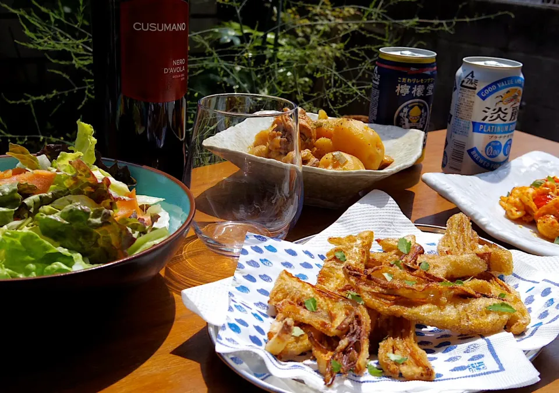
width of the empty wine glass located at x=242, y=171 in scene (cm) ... 8.8
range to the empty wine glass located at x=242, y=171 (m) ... 0.651
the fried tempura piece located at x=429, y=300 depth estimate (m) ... 0.575
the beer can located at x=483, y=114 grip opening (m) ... 0.068
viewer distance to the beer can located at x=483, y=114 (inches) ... 33.5
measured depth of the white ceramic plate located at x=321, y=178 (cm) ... 75.2
